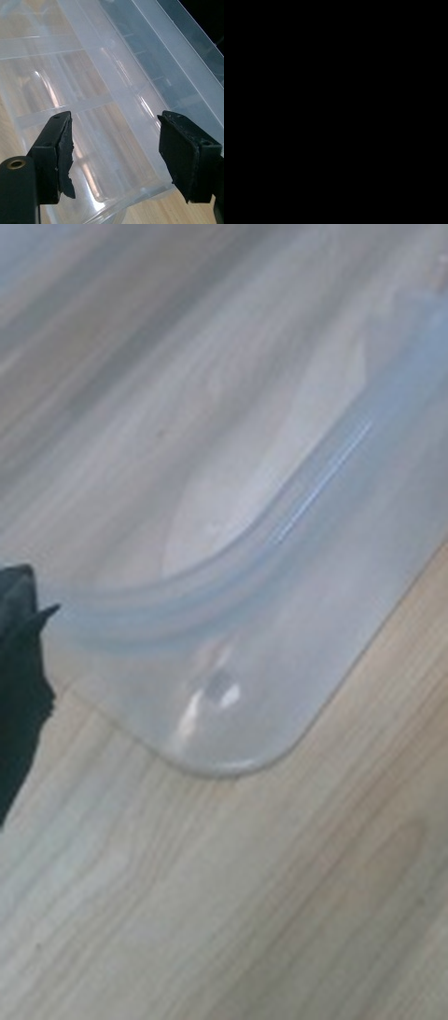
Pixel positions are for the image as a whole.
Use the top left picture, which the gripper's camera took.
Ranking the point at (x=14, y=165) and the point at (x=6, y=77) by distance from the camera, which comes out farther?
The point at (x=6, y=77)
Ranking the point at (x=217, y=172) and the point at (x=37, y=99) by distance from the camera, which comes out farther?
The point at (x=37, y=99)
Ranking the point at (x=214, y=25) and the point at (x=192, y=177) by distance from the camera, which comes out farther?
The point at (x=214, y=25)
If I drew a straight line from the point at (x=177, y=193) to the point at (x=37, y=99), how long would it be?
29.1 cm
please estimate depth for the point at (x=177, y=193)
36.3 cm
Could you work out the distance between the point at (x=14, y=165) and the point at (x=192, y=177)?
6.1 cm
